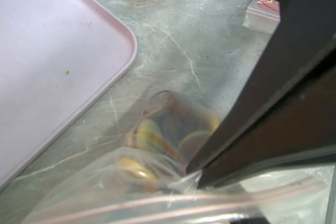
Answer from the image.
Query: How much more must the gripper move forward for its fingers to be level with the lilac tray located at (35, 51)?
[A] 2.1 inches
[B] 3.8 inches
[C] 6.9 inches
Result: B
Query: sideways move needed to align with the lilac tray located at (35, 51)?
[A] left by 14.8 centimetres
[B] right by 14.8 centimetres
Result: A
